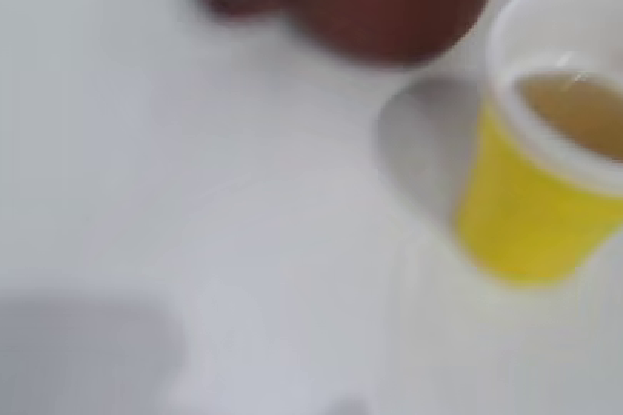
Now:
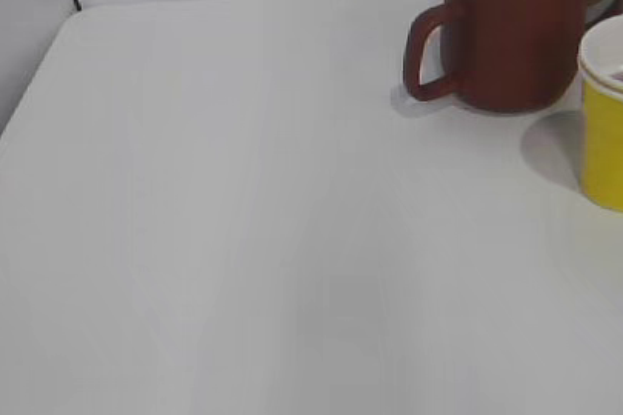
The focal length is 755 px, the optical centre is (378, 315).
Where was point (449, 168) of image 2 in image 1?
[253, 159]
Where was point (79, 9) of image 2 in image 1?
out of view
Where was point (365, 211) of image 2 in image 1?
[89, 232]
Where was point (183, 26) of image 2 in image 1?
out of view
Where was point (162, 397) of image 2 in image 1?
out of view
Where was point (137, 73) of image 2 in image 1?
out of view
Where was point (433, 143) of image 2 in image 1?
[233, 101]
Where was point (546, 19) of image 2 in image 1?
out of view
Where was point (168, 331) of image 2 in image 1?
out of view
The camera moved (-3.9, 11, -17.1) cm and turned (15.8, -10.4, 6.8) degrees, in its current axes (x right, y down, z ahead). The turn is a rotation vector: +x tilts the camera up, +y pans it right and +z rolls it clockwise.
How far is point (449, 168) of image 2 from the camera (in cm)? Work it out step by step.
In image 1: (253, 159)
Lens distortion: small
Corrected for the turn = (253, 159) rotated by (-15.8, 10.4, -6.8) degrees = (388, 378)
Disparity in y = 378 - 168 = 210 px
Pixels from centre = 378 - 315 = 63 px
Depth = (focal length * move down - pixels from centre * move ahead) / disparity = (755 * 11 - 63 * (-17.1)) / 210 = (8305 - (-1077.3)) / 210 = 9382.3 / 210 = 44.7 cm
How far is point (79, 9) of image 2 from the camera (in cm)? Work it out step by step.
In image 1: out of view, so can't triangulate
Depth ~ 62.0 cm
